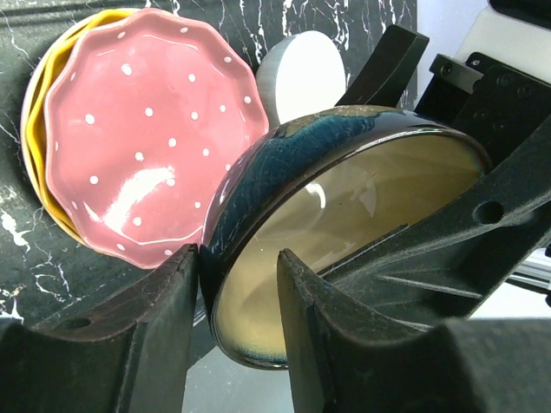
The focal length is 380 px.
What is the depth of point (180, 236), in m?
0.33
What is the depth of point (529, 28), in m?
0.15
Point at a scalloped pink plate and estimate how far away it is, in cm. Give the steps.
Position in the image: (155, 117)
Edges: (80, 235), (209, 26)
Size in pixels = sqrt((209 - 80)**2 + (235 - 26)**2) = 246 px
Real size ~ 18.7 cm
Depth = focal length * real size / size in pixels = 380 * 18.7 / 246 = 28.9 cm
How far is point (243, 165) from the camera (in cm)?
13.5
